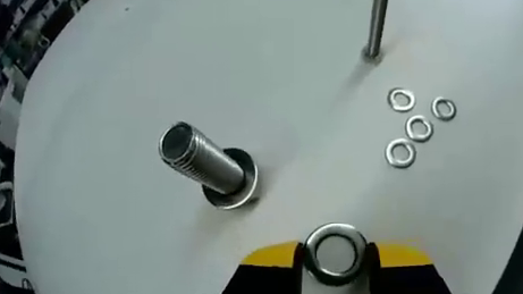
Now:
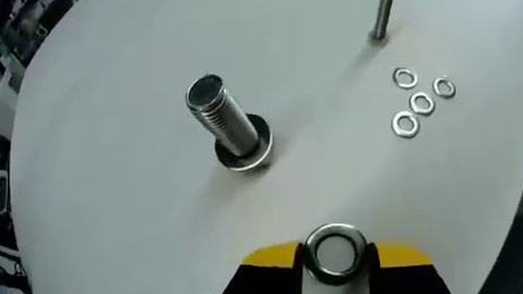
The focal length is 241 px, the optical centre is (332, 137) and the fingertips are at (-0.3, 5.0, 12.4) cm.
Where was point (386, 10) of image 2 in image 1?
[379, 25]
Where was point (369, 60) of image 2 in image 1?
[362, 79]
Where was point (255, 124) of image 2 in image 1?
[239, 159]
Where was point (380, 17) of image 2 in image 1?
[373, 33]
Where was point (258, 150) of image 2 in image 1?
[244, 186]
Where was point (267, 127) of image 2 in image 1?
[251, 161]
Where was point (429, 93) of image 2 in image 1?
[427, 116]
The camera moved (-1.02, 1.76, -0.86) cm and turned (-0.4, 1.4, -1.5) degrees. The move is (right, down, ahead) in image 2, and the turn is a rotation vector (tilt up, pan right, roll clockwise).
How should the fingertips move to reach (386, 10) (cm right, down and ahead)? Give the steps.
In image 1: (379, 25)
Lens distortion: too large to triangulate
Depth ≈ 15.4 cm
Right of the camera ≈ 3.9 cm
Down from the camera ≈ -9.1 cm
From the fingertips = (right, down, depth) - fingertips = (3.9, -9.1, 15.4) - (-0.3, 5.0, 12.4) = (4.2, -14.1, 3.0) cm
Between the fingers? no
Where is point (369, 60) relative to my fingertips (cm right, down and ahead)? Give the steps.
In image 1: (362, 79)
Lens distortion: too large to triangulate
Depth ≈ 17.7 cm
Right of the camera ≈ 2.8 cm
Down from the camera ≈ -5.9 cm
From the fingertips = (right, down, depth) - fingertips = (2.8, -5.9, 17.7) - (-0.3, 5.0, 12.4) = (3.1, -10.9, 5.3) cm
Between the fingers? no
